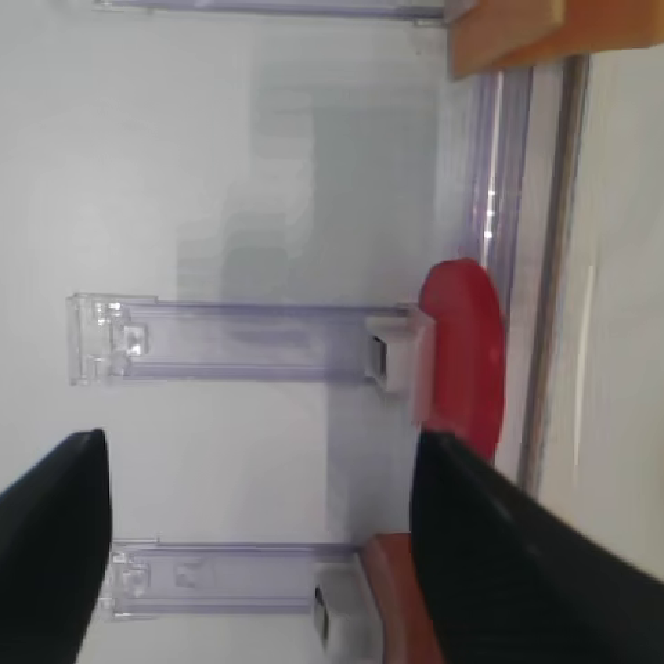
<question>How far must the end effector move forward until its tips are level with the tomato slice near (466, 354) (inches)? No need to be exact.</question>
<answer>It's 4 inches.</answer>
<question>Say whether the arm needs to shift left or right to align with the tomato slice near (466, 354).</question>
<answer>Right, that's it.</answer>
